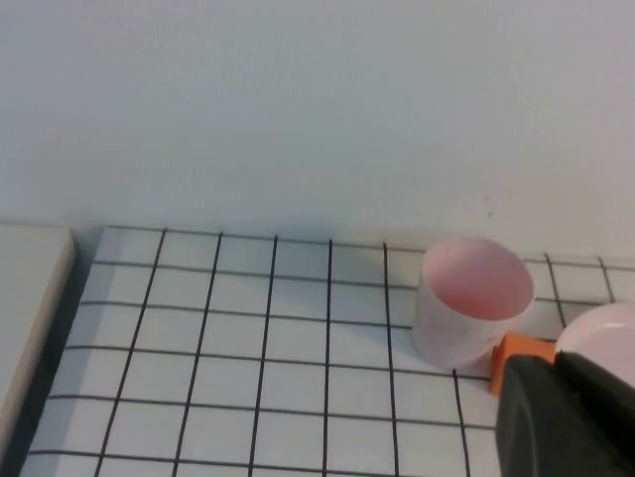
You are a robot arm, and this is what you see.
Is pixel <444, 48> more in the foreground than pixel <34, 230>? Return a boolean.
true
Estimate the distance between the camera and pixel <619, 99>.
It's about 0.436 m away.
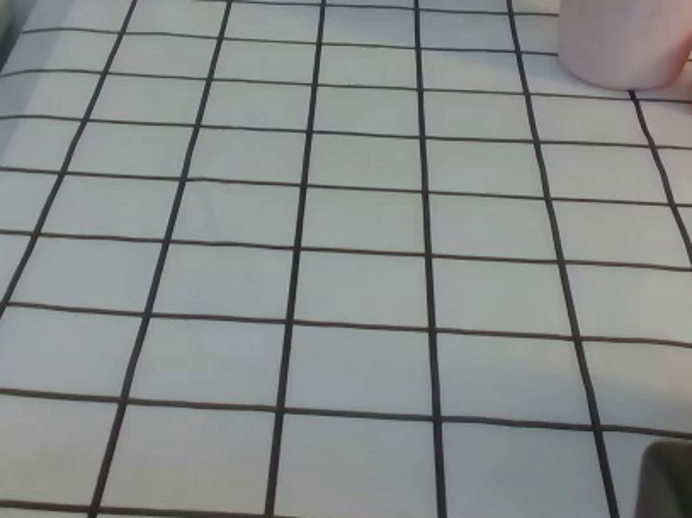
Is pixel <412, 352> more in the foreground than pixel <371, 48>? Return a boolean.
true
Estimate the distance between the camera and pixel <679, 94>.
It's about 0.491 m away.
